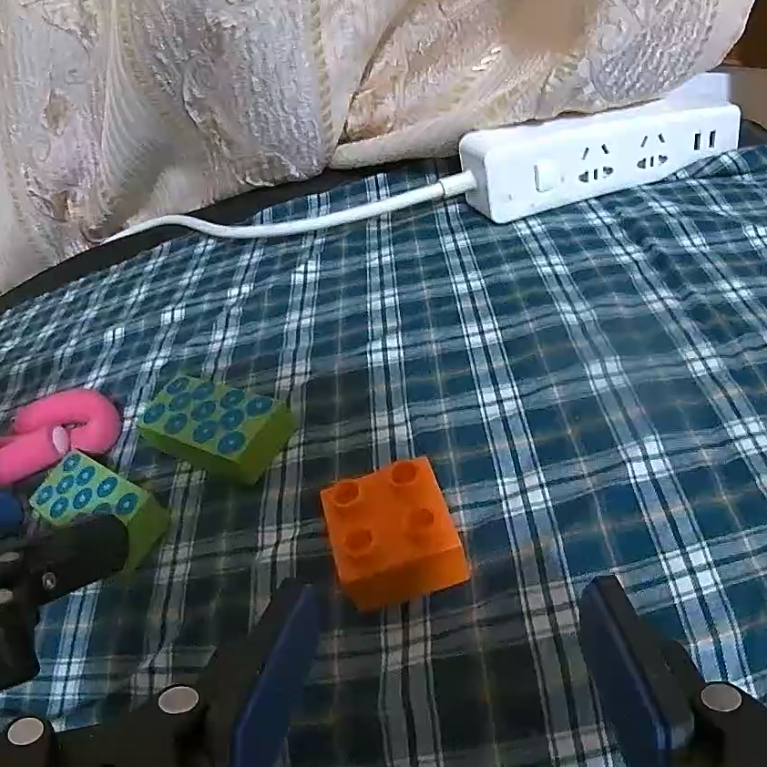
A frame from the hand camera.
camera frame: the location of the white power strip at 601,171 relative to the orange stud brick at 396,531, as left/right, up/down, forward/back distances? 95 mm right, 171 mm up and 136 mm forward
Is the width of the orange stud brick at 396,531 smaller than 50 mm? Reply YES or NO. YES
